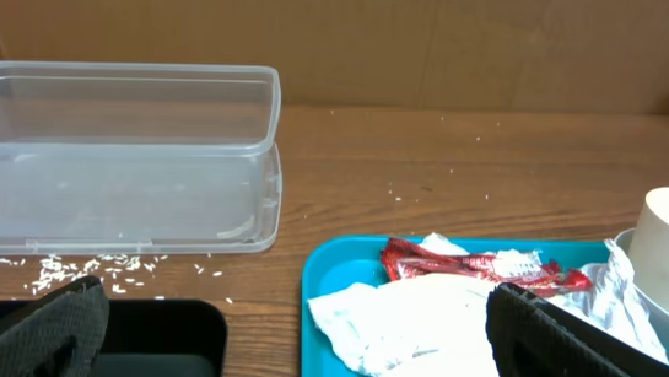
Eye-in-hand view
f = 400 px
Input: If someone crossed the white cup over to the gripper's opposite side, would it move left or right as seen by the camera?
A: right B: left
Output: B
Input: If the gripper moved sideways into the white cup, which side of the gripper, right or left, would trail behind the contact, as the camera sees it?
A: left B: right
Output: A
